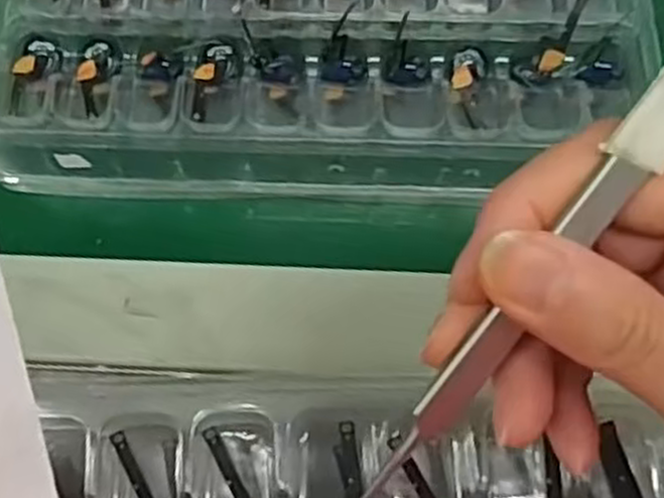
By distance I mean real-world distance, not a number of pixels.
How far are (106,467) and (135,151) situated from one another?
0.128 m

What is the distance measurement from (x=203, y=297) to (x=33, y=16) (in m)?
0.132

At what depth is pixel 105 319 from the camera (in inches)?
11.48

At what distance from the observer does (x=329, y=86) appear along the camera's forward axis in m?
0.312

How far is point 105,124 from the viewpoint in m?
0.292

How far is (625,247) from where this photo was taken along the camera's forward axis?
178 millimetres

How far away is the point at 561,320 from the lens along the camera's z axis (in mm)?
160

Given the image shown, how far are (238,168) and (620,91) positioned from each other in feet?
0.487

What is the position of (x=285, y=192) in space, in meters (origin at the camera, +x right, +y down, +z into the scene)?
(-0.019, -0.023, 0.304)

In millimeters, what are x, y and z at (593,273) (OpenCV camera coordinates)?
(49, 4, 158)

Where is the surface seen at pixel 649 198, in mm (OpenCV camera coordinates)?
(62, -11, 163)

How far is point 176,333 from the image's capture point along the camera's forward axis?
0.290m

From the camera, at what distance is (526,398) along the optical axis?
174mm

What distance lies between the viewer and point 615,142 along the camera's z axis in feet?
0.521

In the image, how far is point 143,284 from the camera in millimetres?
293

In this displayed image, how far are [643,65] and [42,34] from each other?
0.232 meters
